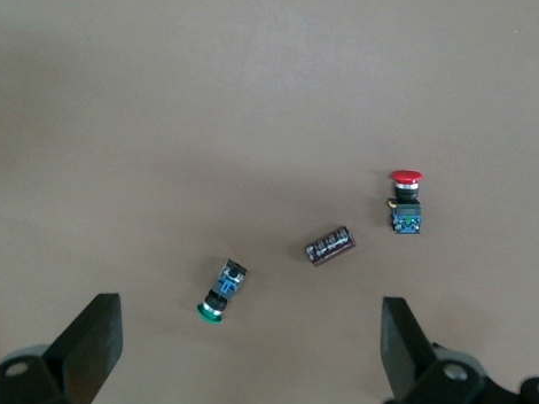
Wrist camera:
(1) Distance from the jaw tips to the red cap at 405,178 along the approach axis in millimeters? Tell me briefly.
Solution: The approach-axis offset between the TCP and the red cap at 405,178 is 406 mm.
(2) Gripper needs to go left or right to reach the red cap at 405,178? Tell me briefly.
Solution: The lateral correction needed for the red cap at 405,178 is to the right.
